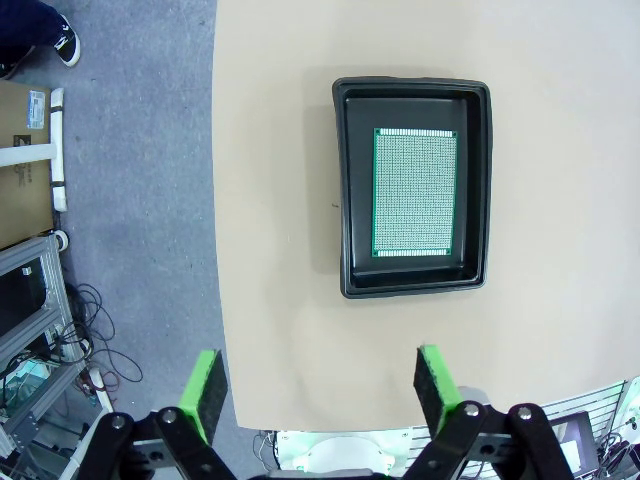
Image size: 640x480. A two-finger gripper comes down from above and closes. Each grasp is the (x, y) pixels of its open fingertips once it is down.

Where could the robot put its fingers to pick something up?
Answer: [[452, 185], [494, 184]]

